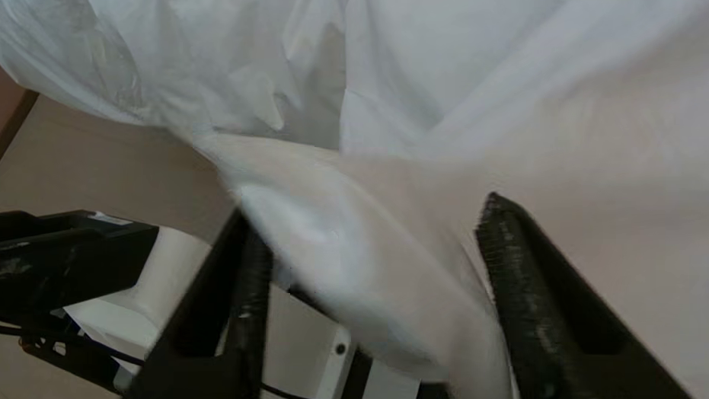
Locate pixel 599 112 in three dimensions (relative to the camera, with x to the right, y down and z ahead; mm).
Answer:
(157, -55, 324)

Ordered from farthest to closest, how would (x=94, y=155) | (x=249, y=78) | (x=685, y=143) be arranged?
(x=94, y=155)
(x=249, y=78)
(x=685, y=143)

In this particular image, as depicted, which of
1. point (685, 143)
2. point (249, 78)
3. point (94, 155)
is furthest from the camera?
point (94, 155)

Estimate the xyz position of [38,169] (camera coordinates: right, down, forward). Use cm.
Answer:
(-109.8, -10.4, 168.2)

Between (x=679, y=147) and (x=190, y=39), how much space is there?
52.5 centimetres

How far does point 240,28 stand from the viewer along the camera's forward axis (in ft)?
1.848

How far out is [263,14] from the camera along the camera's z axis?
1.799 feet

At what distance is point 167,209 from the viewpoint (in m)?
1.325

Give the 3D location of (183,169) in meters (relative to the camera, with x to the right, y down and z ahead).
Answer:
(-0.475, -0.082, 1.358)

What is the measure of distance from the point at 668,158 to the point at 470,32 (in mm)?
153

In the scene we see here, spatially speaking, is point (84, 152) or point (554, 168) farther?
point (84, 152)

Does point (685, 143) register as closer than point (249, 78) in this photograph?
Yes

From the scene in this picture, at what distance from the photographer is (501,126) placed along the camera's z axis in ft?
1.154

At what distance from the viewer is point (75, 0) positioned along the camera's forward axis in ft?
2.517

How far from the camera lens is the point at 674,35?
0.297 meters

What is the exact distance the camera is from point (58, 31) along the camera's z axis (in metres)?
0.836

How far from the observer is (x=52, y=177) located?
162.3 centimetres

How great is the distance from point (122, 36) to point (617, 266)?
656 mm

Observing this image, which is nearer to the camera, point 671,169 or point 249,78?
point 671,169

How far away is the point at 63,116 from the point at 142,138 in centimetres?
48.0

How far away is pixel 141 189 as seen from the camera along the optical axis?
140.1 centimetres

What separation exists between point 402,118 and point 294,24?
0.576ft

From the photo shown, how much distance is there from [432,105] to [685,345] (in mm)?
246
